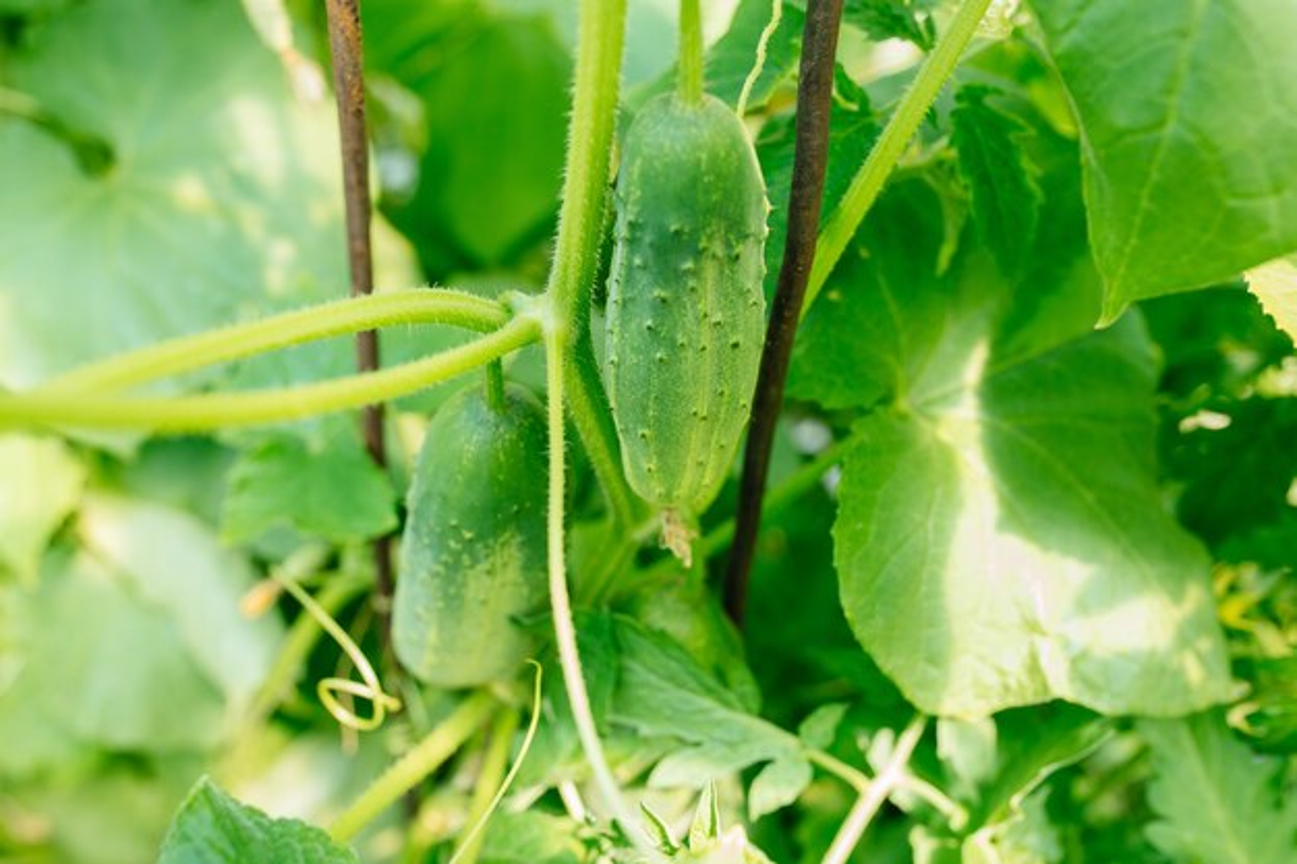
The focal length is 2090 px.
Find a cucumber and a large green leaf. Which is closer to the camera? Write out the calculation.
Cucumber: at (684, 301), depth ≈ 46.3 cm
Large green leaf: at (1005, 490), depth ≈ 57.0 cm
Compare the depths: 46.3 < 57.0
Closer to the camera: cucumber
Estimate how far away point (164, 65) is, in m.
0.743
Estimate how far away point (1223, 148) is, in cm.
46.8
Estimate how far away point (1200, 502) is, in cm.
60.9
